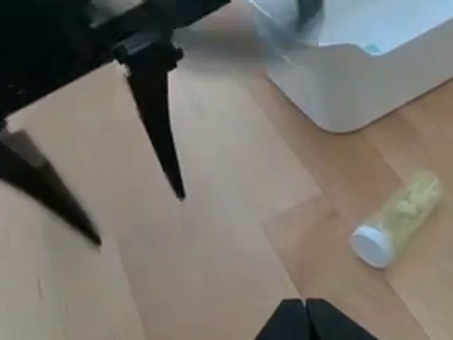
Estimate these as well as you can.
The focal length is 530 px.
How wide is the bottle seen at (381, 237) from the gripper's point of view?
Approximately 2.2 centimeters.
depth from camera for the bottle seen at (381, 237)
Approximately 29.2 centimeters.
